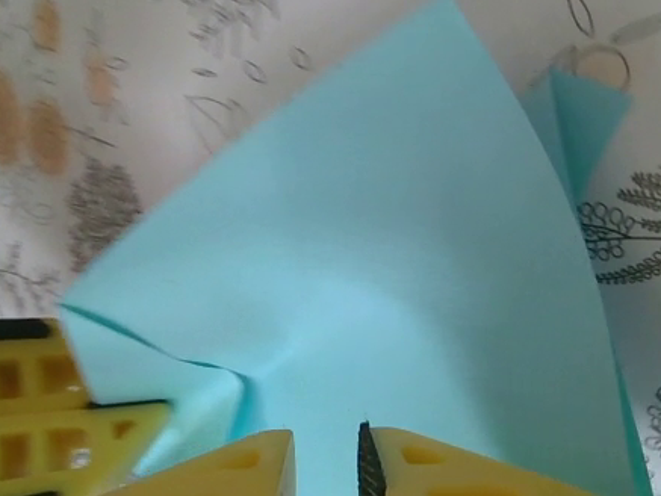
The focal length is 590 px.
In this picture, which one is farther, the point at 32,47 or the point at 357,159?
the point at 32,47

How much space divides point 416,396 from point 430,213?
0.042 m

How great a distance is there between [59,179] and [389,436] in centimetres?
17.6

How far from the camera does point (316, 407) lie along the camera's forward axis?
14.6cm

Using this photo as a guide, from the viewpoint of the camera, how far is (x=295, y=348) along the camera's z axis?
14.3cm

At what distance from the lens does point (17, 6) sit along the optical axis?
21.3 cm

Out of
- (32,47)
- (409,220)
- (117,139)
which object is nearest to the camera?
(409,220)

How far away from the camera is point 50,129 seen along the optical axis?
0.212m

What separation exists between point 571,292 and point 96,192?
159 millimetres

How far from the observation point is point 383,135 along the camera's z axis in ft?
0.356

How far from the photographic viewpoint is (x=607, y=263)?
102 millimetres

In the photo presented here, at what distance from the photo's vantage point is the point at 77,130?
200 mm

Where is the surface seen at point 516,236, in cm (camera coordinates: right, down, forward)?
(3.3, -0.2, 10.4)

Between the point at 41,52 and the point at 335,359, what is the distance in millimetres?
158

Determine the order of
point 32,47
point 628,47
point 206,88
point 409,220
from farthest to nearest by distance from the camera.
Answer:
point 32,47, point 206,88, point 409,220, point 628,47

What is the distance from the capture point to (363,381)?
136mm

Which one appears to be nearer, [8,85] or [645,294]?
[645,294]

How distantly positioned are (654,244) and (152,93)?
0.137 metres

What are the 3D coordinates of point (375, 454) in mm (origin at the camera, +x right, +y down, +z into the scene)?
(6, 28, 80)

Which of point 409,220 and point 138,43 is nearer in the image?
point 409,220

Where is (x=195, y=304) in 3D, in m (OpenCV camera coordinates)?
(-0.030, 0.012, 0.130)

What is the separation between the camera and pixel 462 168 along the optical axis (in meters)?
0.104

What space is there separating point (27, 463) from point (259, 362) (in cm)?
6.1
